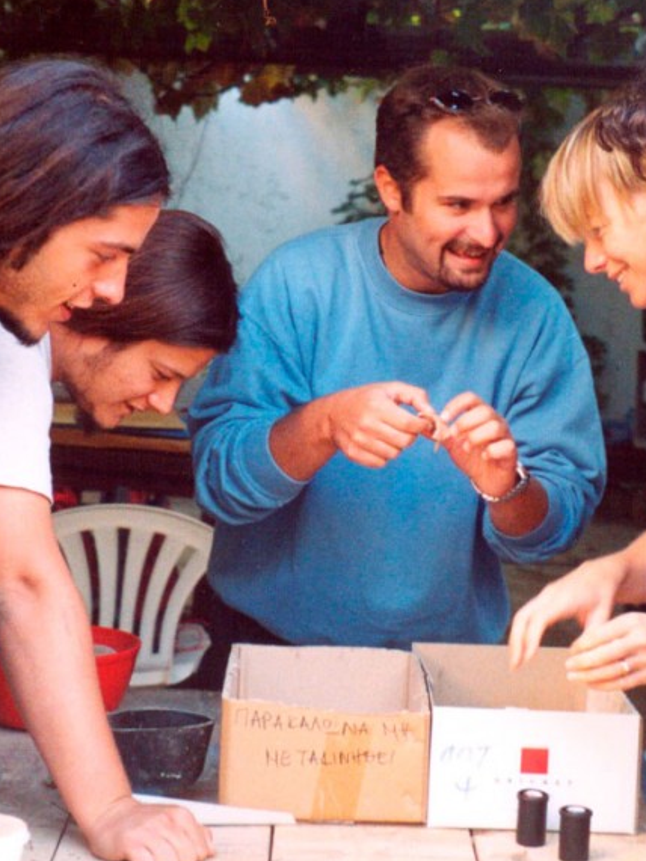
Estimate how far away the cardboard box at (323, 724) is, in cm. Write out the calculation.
Opposite edges: (220, 735), (431, 735)
Actual size ≈ 27.8 cm
Apparent size = 431 − 220 = 211 px
Focal length ≈ 1600 px
Distance = focal length × actual size ÷ apparent size = 1600 × 27.8 ÷ 211 = 210.8 cm
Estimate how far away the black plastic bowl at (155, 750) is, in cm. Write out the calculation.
Opposite edges: (108, 722), (214, 722)
Actual size ≈ 14.6 cm
Apparent size = 214 − 108 = 106 px
Distance = focal length × actual size ÷ apparent size = 1600 × 14.6 ÷ 106 = 220.4 cm
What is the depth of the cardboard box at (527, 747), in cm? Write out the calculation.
Opposite edges: (430, 738), (642, 738)
Actual size ≈ 28.0 cm
Apparent size = 642 − 430 = 212 px
Distance = focal length × actual size ÷ apparent size = 1600 × 28.0 ÷ 212 = 211.3 cm
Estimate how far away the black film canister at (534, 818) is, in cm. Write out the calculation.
Opposite edges: (533, 788), (530, 848)
Actual size ≈ 7.7 cm
Apparent size = √((533 − 530)² + (848 − 788)²) = 60 px
Distance = focal length × actual size ÷ apparent size = 1600 × 7.7 ÷ 60 = 205.3 cm
